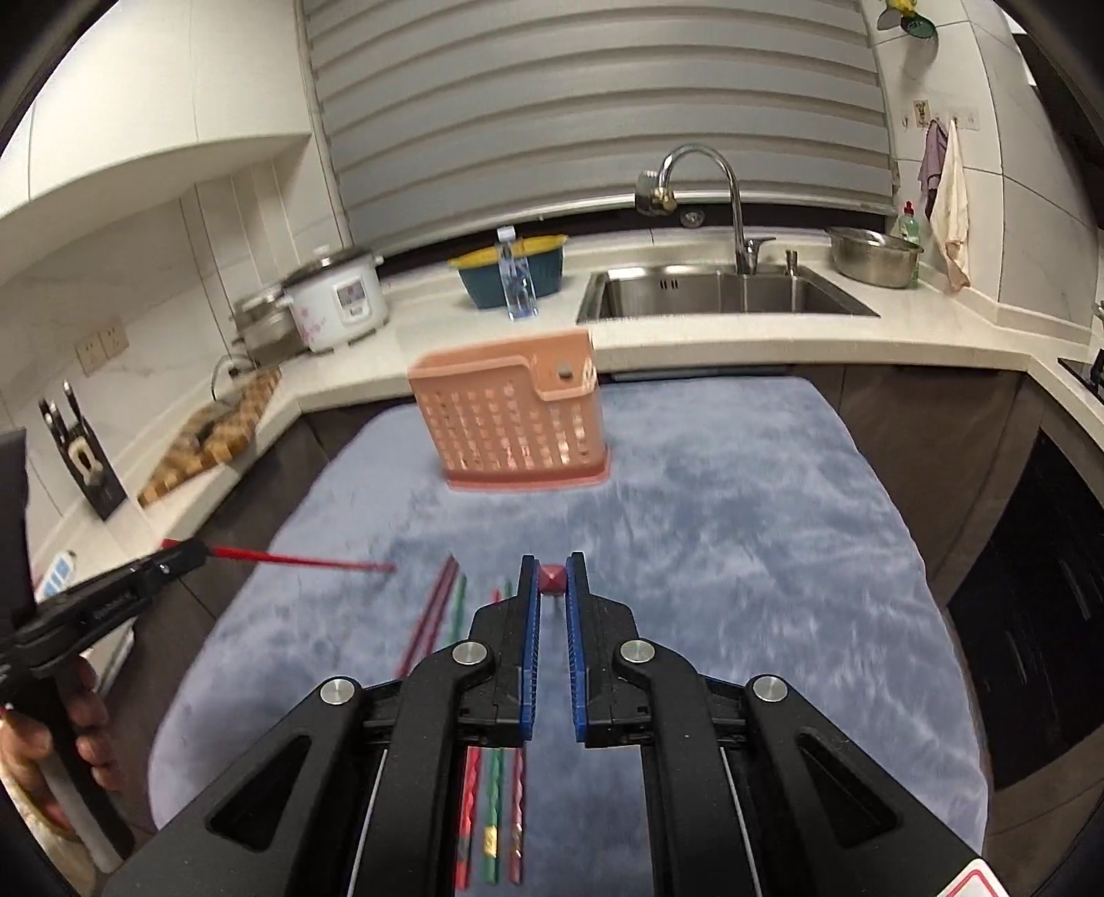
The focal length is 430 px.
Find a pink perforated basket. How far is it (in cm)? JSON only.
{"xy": [511, 412], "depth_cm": 40.3}
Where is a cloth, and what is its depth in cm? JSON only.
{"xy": [753, 543], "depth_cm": 32.0}
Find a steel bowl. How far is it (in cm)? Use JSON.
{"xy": [868, 257], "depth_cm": 70.2}
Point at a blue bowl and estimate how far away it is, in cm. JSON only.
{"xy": [477, 269], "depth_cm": 81.3}
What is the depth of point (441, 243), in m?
1.141
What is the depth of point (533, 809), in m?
0.194
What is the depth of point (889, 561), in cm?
26.4
